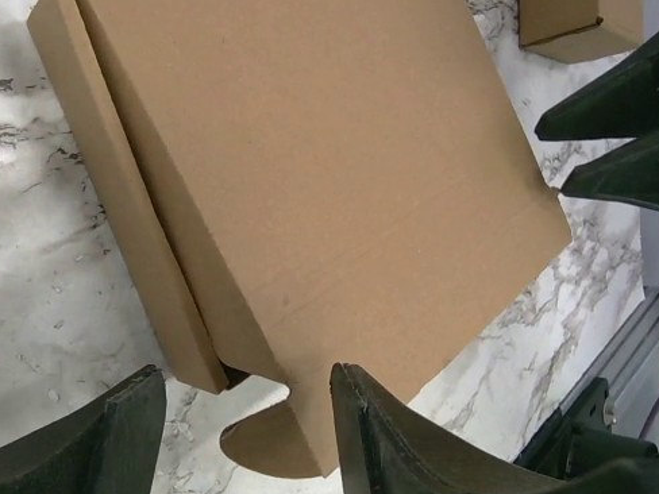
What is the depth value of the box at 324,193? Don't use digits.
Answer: Eighteen centimetres.
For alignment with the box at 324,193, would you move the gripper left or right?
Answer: Right.
